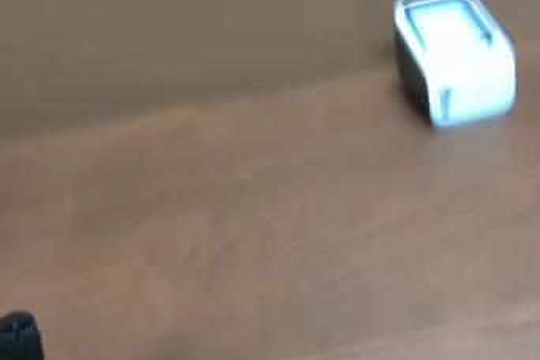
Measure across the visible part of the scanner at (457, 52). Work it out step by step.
True size ~ 11.1 cm
Edges: (398, 65), (511, 42)
Apparent size = sqrt((511 - 398)**2 + (65 - 42)**2) = 115 px
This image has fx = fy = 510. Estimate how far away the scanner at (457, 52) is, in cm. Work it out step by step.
Distance from the camera = focal length * true size / apparent size = 510 * 11.1 / 115 = 49.2 cm
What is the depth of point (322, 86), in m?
0.620
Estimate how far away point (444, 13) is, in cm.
52.7
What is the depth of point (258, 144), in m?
0.533
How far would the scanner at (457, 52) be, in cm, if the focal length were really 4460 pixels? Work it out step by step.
Distance from the camera = focal length * true size / apparent size = 4460 * 11.1 / 115 = 430.5 cm
